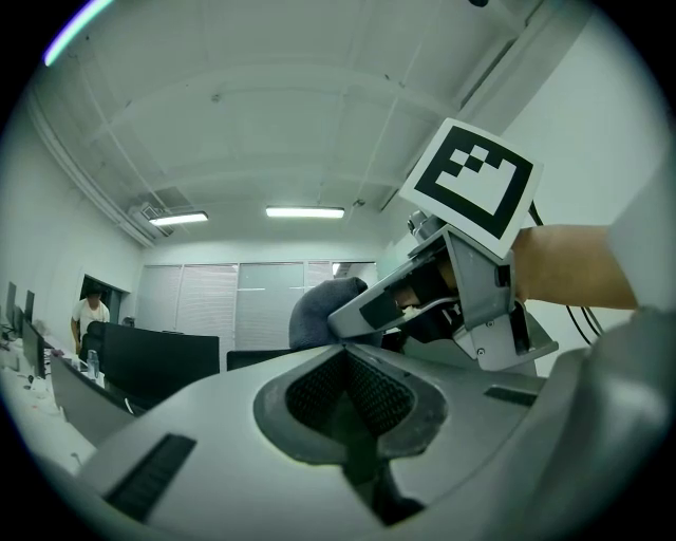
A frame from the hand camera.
> camera to the spot at pixel 363,329 distance pls
0.13 meters
> Check if the spot at pixel 200,274 is closer to camera than the spot at pixel 361,218.
yes
> Estimate depth: the spot at pixel 278,246.
2.79 meters
> Give me the range from the camera to the spot at pixel 239,162.
2.01 meters
> Tell me the distance from the camera to the spot at pixel 274,203.
3.00 meters
